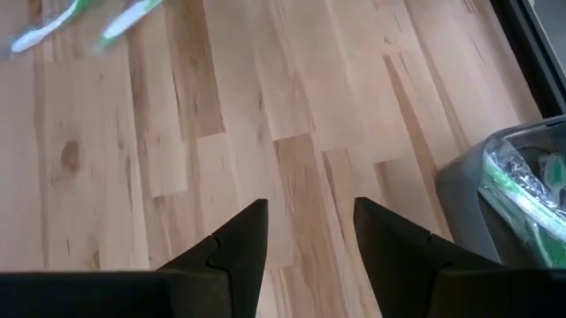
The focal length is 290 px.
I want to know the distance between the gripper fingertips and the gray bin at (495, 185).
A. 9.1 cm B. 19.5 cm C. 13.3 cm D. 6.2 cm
B.
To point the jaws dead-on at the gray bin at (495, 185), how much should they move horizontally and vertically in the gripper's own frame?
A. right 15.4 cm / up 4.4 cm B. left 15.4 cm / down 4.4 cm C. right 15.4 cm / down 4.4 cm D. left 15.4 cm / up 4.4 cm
C.
